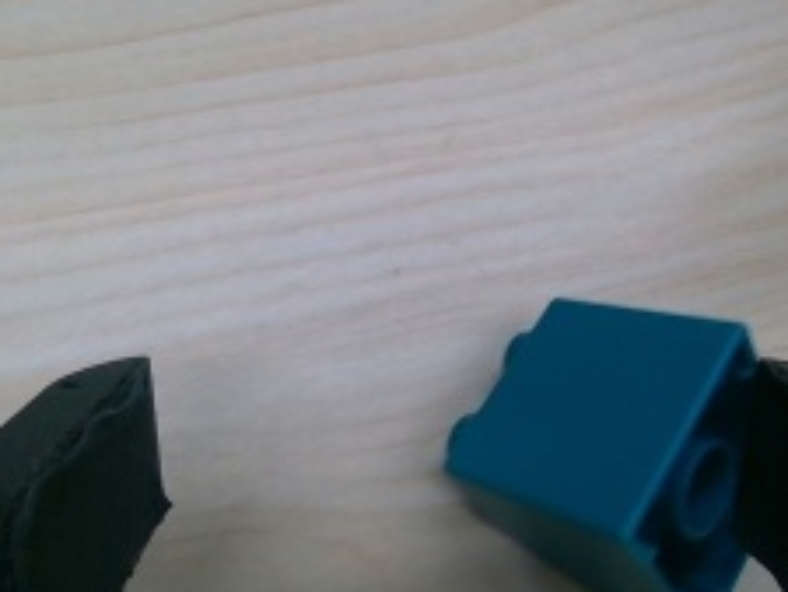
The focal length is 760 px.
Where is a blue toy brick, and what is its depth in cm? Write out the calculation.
Pixel: (604, 453)
Edge pixels: (499, 375), (734, 493)
Span in pixels = √((734 - 499)² + (493 - 375)²) = 263 px
True span ≈ 3.1 cm
Distance = focal length × true span / span in pixels = 760 × 3.1 / 263 = 9.0 cm
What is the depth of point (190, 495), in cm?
11.5
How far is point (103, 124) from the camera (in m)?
0.136
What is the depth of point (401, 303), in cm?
12.7
